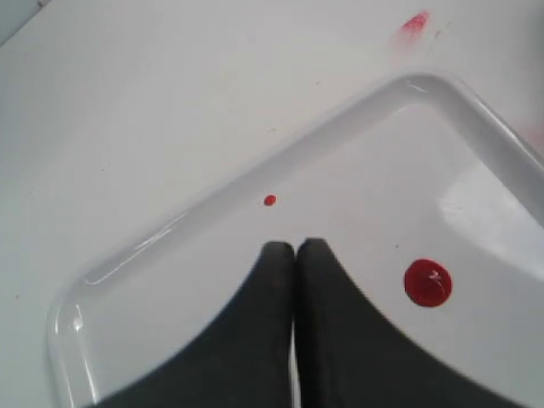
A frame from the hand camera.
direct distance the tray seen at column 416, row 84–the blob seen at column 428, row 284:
11.5 centimeters
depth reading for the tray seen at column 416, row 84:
30.8 centimeters
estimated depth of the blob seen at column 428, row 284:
26.2 centimeters
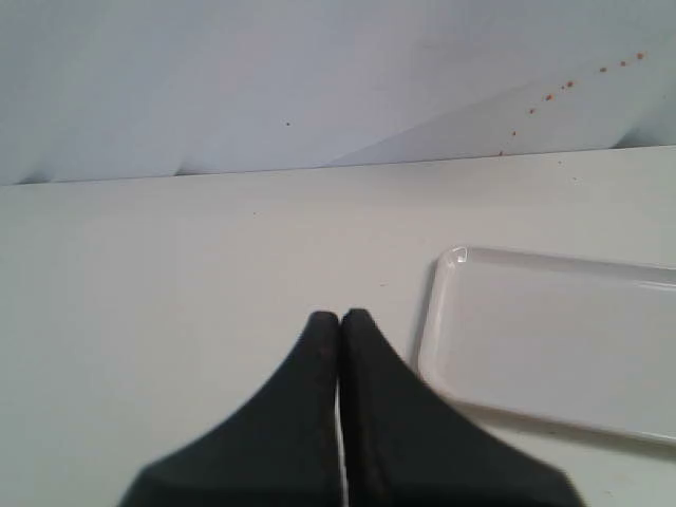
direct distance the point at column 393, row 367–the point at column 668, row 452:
30.1 centimeters
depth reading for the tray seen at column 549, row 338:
39.4 centimeters
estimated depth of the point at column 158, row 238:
55.9 centimeters
